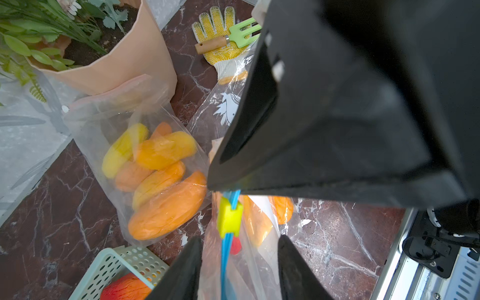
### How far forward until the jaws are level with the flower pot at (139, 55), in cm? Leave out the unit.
24.3

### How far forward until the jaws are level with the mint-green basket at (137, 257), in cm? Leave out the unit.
12.1

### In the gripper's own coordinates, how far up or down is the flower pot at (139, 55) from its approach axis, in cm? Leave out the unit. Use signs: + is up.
9.2

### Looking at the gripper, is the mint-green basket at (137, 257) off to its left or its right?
left

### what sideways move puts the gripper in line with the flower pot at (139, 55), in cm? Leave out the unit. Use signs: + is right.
-16.1

